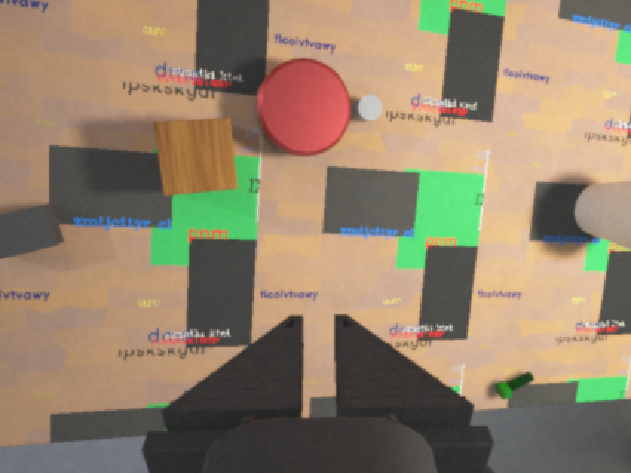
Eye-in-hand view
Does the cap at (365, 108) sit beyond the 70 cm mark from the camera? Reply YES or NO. NO
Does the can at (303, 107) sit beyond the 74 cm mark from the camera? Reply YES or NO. NO
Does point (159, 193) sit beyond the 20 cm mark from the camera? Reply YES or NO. YES
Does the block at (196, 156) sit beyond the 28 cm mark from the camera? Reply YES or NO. YES
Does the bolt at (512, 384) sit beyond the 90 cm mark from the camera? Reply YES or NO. NO
